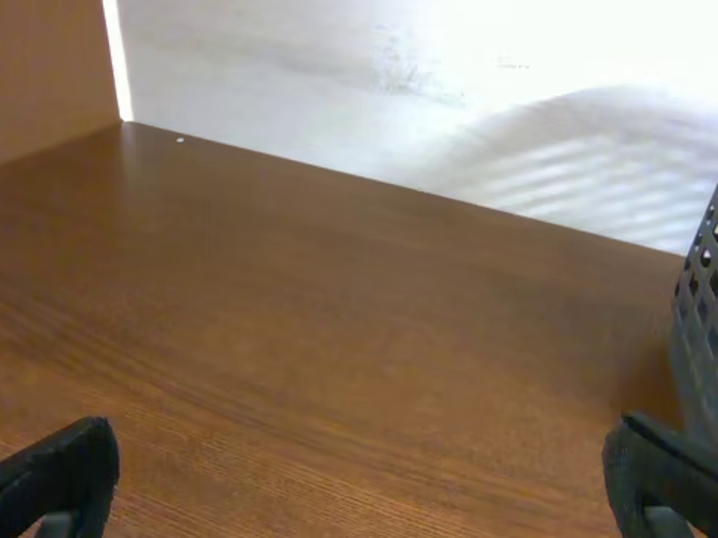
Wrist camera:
Query: How far back from pixel (63,396) is pixel (86,187) along the optical axis? Reply in plain English.
Result: I'd say 23.3 centimetres.
Query: What's the depth to pixel (542,141)? Reply in plain English.
Result: It's about 55.8 centimetres away.
Query: Order pixel (259,123) and pixel (485,425) by distance to the camera: which is closest? Reply in plain English.
Result: I'd say pixel (485,425).
